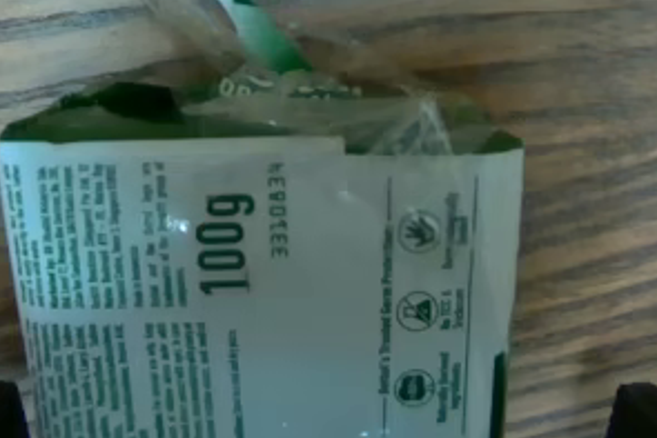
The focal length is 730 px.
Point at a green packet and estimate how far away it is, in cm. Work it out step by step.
Location: (263, 216)
Edges: (14, 276), (513, 276)
Apparent span = 513 − 14 = 499 px
Physical span ≈ 5.2 cm
Depth = focal length × physical span / apparent span = 730 × 5.2 / 499 = 7.6 cm
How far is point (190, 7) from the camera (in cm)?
9.7
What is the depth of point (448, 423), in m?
0.08
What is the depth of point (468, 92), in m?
0.10
